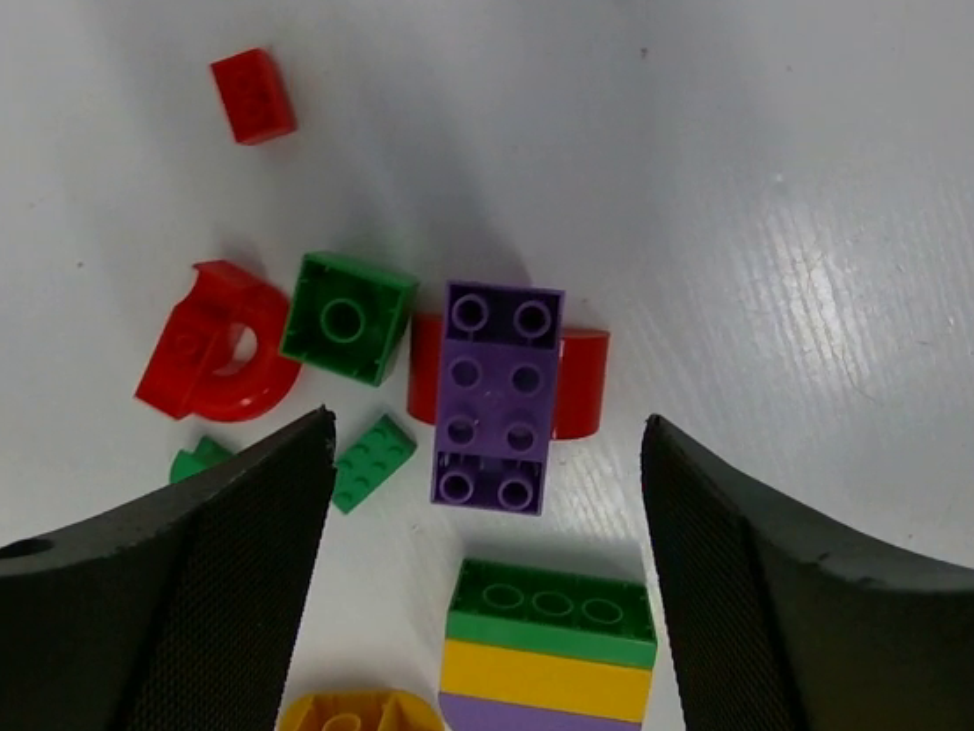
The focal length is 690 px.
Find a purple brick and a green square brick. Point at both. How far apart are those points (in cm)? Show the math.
Purple brick: pixel (498, 396), depth: about 18.3 cm
Green square brick: pixel (348, 317), depth: about 20.6 cm
Offset in the image plane: about 5.0 cm
Depth offset = 20.6 - 18.3 = 2.3 cm
Straight-line distance = sqrt(offset in the image plane^2 + depth offset^2) = sqrt(5.0^2 + 2.3^2) = 5.5 cm
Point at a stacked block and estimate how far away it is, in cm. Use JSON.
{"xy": [547, 659], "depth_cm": 20.7}
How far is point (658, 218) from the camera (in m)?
0.209
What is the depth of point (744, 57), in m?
0.199
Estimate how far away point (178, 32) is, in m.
0.208
